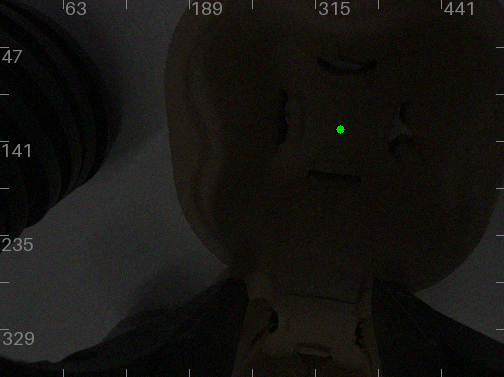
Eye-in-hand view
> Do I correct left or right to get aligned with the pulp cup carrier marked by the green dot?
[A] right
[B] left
A
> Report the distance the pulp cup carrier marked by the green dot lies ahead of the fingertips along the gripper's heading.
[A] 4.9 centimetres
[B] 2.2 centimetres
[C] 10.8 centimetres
A
